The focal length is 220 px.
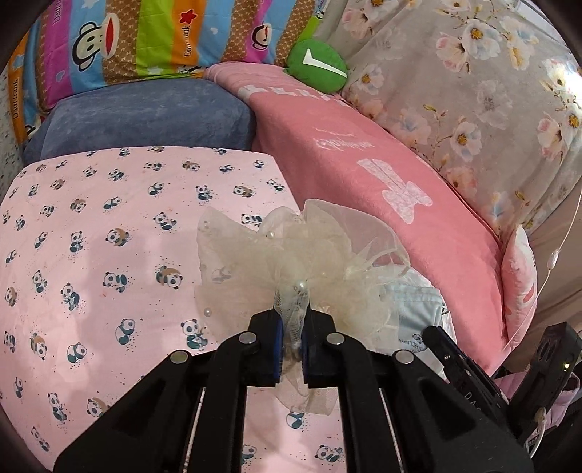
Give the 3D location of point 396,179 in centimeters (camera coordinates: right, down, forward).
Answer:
(31.4, -17.2, 60.8)

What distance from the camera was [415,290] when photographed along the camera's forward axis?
0.629 feet

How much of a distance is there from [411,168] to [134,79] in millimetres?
1156

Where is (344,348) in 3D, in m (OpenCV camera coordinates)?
(0.019, 0.040, 0.072)

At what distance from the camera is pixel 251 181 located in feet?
1.38

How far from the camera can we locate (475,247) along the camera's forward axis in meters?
0.58

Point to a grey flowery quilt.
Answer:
(473, 80)

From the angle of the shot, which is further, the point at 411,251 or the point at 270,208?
the point at 411,251

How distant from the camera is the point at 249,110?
687mm

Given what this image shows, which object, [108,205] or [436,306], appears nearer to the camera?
[436,306]

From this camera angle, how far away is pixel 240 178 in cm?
41.4

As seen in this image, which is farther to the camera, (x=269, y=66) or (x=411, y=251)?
(x=269, y=66)

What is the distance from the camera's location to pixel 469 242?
1.910 ft

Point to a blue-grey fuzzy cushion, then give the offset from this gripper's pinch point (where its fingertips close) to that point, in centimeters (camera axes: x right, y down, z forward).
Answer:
(146,113), offset (-41.2, -38.3, 33.2)

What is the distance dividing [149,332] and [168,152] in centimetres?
34.7

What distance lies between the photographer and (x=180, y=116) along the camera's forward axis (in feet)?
1.75

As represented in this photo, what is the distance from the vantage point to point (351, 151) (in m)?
0.59

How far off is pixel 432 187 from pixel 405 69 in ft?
2.03

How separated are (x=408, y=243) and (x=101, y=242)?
0.56m
